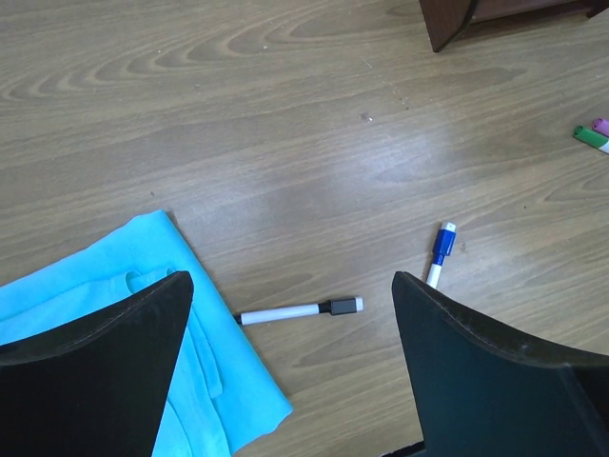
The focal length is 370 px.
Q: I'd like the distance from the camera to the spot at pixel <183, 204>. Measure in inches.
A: approximately 12.4 in
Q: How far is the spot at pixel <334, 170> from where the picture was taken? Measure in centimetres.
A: approximately 33.7 cm
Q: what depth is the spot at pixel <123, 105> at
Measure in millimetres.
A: approximately 310 mm
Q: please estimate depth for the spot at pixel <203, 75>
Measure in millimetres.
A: approximately 321 mm
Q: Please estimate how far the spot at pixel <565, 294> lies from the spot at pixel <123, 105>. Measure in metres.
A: approximately 0.452 m
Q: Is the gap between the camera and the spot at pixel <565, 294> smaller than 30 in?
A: yes
